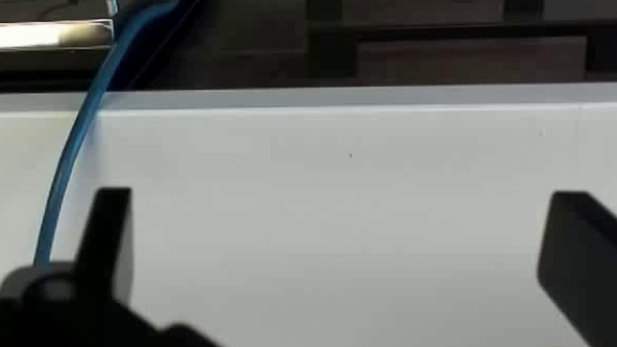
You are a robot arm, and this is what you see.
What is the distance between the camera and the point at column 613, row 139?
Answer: Roughly 436 millimetres from the viewpoint.
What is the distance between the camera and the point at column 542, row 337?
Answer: Roughly 479 millimetres from the viewpoint.
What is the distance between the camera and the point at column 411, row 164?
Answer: Roughly 441 millimetres from the viewpoint.
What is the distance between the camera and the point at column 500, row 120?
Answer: Roughly 432 millimetres from the viewpoint.
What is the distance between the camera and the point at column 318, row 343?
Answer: Roughly 486 millimetres from the viewpoint.
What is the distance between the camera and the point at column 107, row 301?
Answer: Roughly 112 millimetres from the viewpoint.
